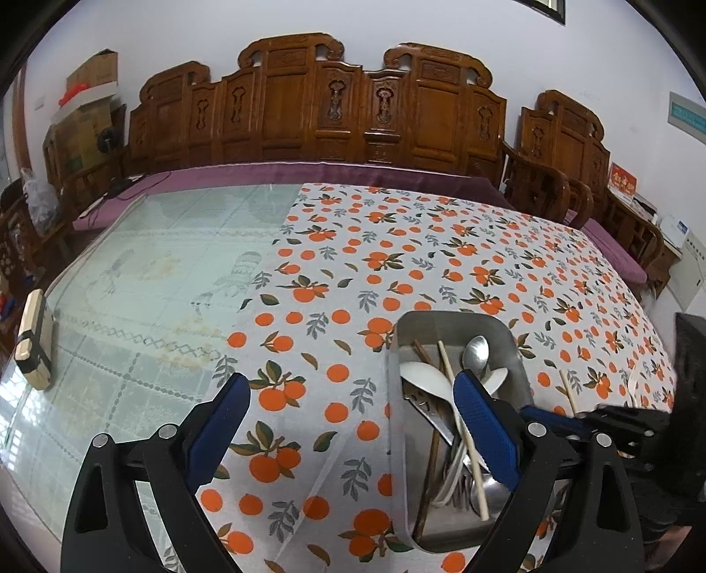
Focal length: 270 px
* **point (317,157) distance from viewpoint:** 1125 mm
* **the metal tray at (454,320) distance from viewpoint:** 262 mm
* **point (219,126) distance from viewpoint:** 1045 mm
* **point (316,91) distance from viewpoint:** 969 mm
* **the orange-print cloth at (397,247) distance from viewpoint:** 427 mm
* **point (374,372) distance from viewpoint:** 264 mm
